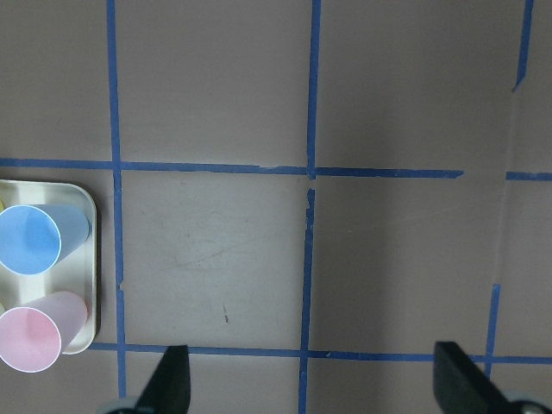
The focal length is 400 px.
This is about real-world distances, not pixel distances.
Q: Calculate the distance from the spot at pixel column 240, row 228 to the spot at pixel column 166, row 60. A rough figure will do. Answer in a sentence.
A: Measured in 3D, the distance from the spot at pixel column 240, row 228 to the spot at pixel column 166, row 60 is 22 centimeters.
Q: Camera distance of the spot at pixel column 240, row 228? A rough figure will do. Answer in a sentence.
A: The spot at pixel column 240, row 228 is at a depth of 50 centimeters.
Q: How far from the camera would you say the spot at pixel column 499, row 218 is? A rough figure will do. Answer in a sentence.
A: The spot at pixel column 499, row 218 lies at roughly 49 centimeters from the camera.
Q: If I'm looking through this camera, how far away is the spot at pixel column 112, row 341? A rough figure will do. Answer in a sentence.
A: The spot at pixel column 112, row 341 appears at a camera distance of 52 centimeters.
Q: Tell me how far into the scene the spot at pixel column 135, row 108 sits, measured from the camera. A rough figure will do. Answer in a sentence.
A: The camera sees the spot at pixel column 135, row 108 at a depth of 48 centimeters.
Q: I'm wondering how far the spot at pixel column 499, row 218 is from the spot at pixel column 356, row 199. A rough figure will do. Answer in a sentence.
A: The distance of the spot at pixel column 356, row 199 from the spot at pixel column 499, row 218 is about 18 centimeters.
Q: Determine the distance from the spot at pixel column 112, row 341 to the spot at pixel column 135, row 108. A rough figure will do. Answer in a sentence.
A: The straight-line distance between the spot at pixel column 112, row 341 and the spot at pixel column 135, row 108 is 30 centimeters.
